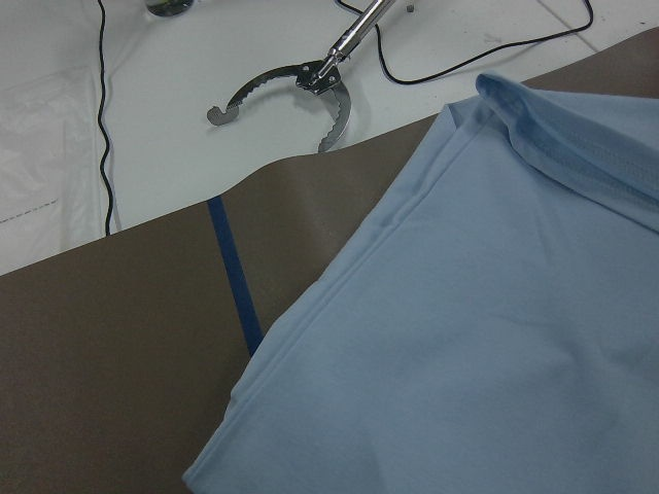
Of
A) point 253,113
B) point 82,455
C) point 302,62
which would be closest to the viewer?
point 82,455

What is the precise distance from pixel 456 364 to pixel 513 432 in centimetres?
4.0

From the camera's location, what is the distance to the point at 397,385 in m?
0.247

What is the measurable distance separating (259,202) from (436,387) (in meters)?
0.162

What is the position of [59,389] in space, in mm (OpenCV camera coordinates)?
(-154, 80, 272)

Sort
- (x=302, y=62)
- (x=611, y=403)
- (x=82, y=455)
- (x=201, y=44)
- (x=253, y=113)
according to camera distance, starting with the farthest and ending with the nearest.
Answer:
(x=201, y=44) > (x=302, y=62) > (x=253, y=113) > (x=82, y=455) > (x=611, y=403)

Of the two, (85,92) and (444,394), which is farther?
(85,92)

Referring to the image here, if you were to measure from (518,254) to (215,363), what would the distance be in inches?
7.19

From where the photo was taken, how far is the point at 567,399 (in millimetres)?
229

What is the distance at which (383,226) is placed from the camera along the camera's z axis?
0.948ft

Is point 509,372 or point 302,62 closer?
point 509,372

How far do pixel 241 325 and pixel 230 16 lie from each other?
501mm

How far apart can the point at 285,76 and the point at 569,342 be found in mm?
405

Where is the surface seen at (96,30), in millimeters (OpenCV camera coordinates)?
(-321, -302, 656)

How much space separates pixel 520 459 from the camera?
220 mm

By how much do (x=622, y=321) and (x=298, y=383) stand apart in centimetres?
16.8

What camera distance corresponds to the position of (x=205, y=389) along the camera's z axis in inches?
10.27

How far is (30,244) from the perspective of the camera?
47.2cm

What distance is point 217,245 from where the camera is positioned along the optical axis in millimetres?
308

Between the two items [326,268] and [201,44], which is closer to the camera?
[326,268]

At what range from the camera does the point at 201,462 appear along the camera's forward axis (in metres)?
0.230

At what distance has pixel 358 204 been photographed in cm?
31.0

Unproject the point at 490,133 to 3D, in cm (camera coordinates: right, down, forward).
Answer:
(10.6, -7.7, 31.6)
